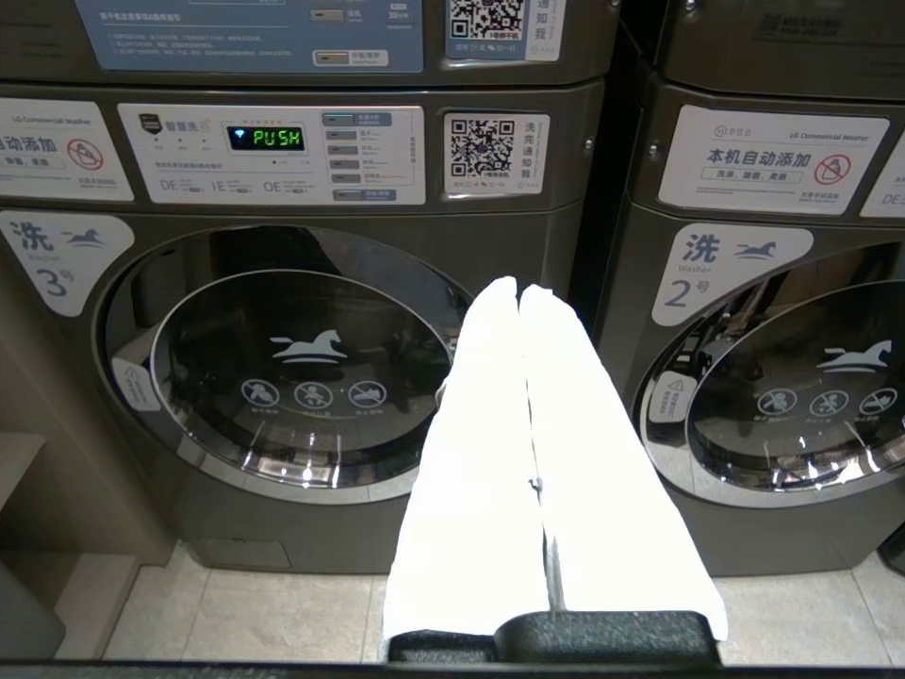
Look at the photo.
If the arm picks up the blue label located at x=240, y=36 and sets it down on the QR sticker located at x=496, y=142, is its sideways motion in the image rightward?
yes
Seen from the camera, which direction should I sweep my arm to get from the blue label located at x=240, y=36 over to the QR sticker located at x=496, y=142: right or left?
right
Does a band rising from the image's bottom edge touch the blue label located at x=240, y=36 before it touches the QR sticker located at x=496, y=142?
no
